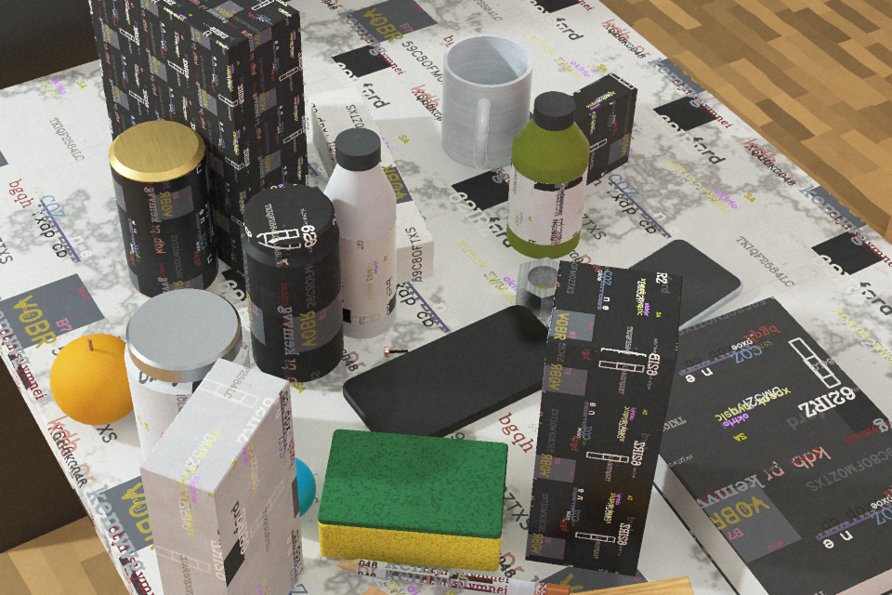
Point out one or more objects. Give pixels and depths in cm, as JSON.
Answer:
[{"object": "box", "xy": [602, 415], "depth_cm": 83.1}, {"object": "pencil", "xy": [450, 578], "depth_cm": 91.4}]

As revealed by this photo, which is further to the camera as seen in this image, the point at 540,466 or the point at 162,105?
the point at 162,105

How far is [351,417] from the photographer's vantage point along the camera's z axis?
1.018 metres

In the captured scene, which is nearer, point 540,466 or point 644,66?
point 540,466

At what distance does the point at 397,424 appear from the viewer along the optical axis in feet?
3.293

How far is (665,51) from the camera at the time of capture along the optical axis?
2438 millimetres

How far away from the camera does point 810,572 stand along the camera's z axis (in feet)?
2.937

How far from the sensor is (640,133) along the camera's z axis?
1.249m

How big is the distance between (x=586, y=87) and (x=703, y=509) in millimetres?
384

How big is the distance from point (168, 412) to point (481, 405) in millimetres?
222

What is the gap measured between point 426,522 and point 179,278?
0.289 metres

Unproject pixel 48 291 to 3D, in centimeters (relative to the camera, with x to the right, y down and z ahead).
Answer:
(-29.3, -0.4, 109.9)

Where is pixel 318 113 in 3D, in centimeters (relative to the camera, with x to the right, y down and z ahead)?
(-10.3, -14.7, 119.8)

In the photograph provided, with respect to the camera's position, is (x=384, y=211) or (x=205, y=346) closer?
(x=205, y=346)

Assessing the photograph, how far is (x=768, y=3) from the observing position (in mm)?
2546

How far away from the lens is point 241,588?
2.724 ft

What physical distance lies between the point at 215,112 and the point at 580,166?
0.265 metres

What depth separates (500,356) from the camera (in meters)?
1.051
